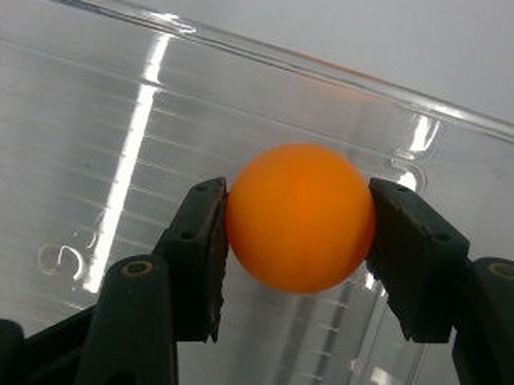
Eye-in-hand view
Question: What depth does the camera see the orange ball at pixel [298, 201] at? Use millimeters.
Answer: ~80 millimeters

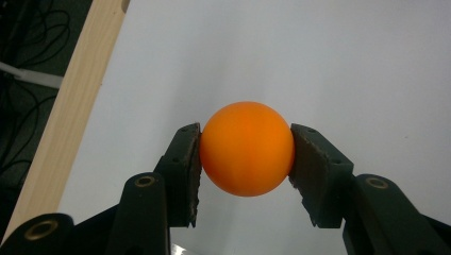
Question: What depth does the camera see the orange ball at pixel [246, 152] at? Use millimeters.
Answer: ~78 millimeters

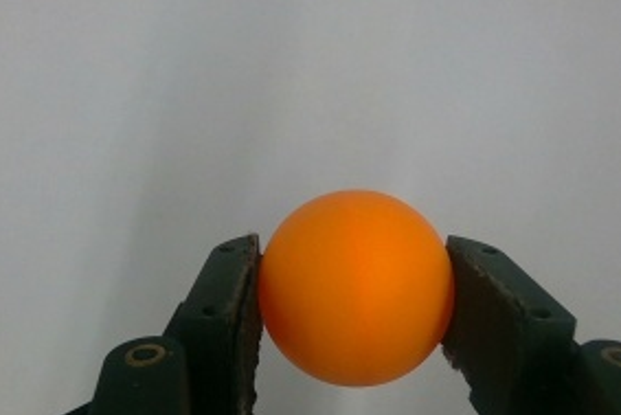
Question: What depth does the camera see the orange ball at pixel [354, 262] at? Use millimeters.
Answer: ~79 millimeters

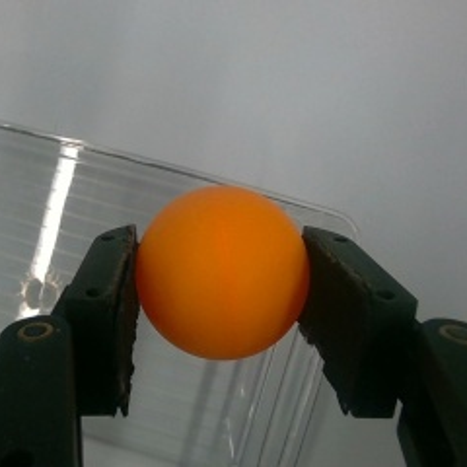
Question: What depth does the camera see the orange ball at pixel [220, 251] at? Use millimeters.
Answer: ~79 millimeters

